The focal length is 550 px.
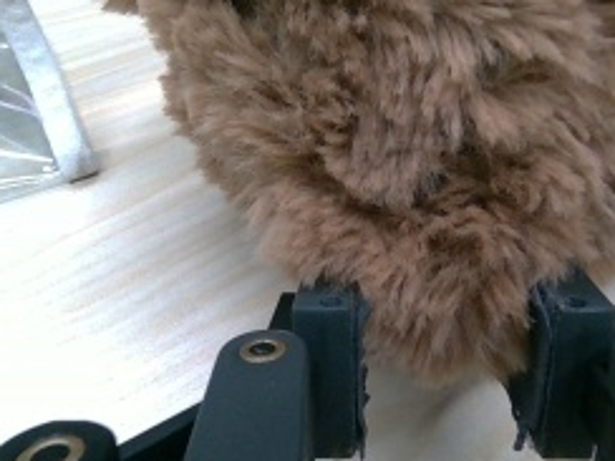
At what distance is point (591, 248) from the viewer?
7.6 centimetres

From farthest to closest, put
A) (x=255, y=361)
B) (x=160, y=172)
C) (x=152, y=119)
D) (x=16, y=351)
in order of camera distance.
(x=152, y=119)
(x=160, y=172)
(x=16, y=351)
(x=255, y=361)

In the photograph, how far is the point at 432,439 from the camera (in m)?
0.121

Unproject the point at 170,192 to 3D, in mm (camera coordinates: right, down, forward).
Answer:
(-44, -12, 186)

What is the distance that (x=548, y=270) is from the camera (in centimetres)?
7.7

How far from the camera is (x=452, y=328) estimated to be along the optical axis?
0.081 metres

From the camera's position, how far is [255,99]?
7.6 centimetres

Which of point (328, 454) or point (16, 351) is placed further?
point (16, 351)

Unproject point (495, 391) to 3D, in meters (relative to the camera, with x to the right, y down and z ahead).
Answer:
(0.045, 0.039, 0.127)

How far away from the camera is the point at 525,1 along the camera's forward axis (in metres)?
0.073

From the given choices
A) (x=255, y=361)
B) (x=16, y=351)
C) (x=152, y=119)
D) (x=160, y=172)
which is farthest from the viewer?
(x=152, y=119)

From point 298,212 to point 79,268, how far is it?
0.355 ft

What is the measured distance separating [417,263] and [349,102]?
0.027 m

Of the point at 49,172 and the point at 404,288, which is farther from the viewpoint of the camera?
the point at 49,172

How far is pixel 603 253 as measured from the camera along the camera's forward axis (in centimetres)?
7.7

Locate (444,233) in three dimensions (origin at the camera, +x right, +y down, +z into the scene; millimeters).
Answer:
(20, 0, 77)

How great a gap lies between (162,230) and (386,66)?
113mm

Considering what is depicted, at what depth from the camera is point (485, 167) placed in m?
0.074

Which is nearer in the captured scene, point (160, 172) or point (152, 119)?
point (160, 172)

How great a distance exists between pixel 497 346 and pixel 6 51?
0.824 feet

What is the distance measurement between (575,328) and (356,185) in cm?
3.6

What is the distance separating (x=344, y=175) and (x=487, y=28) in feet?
0.096

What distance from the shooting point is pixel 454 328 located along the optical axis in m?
0.081
